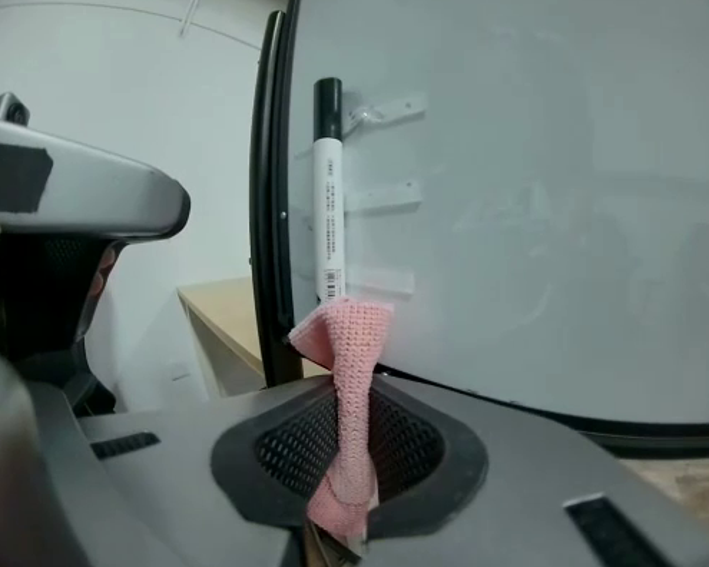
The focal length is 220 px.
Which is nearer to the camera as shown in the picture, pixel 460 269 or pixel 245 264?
pixel 460 269

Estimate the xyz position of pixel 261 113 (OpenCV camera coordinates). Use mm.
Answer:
(-77, -137, 140)

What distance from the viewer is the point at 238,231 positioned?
1007 mm

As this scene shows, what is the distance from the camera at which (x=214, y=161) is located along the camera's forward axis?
0.871 metres

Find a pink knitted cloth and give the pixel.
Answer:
[345, 384]

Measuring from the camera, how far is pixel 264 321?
0.171 metres

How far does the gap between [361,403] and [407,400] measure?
0.081 ft

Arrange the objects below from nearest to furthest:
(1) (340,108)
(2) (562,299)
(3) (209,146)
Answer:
(2) (562,299), (1) (340,108), (3) (209,146)

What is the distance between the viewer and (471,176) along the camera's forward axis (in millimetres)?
73

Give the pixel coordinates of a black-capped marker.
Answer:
(327, 185)

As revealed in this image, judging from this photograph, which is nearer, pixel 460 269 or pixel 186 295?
pixel 460 269

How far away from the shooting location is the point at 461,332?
0.085 metres

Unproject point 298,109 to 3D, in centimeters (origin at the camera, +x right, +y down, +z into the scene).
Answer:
(-4.1, -12.6, 12.9)

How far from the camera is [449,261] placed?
85 mm

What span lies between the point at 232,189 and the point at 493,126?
1.194 m

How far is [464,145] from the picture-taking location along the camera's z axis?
72 mm

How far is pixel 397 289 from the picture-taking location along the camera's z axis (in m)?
0.102

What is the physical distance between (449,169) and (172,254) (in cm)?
109.4

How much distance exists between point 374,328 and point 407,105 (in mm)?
108
